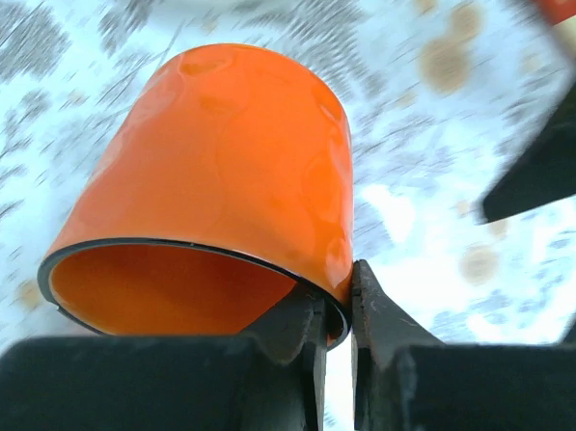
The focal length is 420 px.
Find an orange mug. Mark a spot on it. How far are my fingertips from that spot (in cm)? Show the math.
Where the fingertips would meet: pixel (338, 267), depth ≈ 14.9 cm
Orange mug: pixel (224, 172), depth ≈ 10.4 cm
Ahead = object depth − fingertip depth = 10.4 − 14.9 = -4.5 cm
Right of the fingertips ≈ -2.8 cm
Down from the fingertips ≈ -2.9 cm
Straight-line distance = √(ahead² + right² + down²) = √((-4.5)² + (-2.8)² + (-2.9)²) = 6.0 cm
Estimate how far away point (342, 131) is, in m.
0.144
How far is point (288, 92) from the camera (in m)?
0.128
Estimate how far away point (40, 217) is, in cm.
29.4
